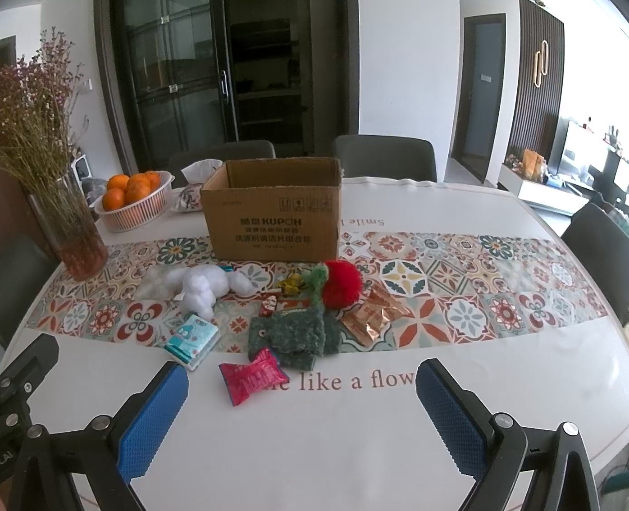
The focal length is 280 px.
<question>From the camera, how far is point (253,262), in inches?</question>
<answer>20.3 inches</answer>
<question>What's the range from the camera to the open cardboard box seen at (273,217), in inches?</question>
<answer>17.6 inches</answer>
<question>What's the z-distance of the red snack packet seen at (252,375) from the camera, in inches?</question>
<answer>12.0 inches</answer>
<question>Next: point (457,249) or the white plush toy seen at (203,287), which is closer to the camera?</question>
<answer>The white plush toy seen at (203,287)</answer>
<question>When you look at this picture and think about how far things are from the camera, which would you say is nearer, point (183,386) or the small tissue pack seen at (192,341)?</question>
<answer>Point (183,386)</answer>
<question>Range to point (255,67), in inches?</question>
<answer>110.3 inches</answer>
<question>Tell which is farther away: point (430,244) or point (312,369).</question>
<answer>Point (430,244)</answer>
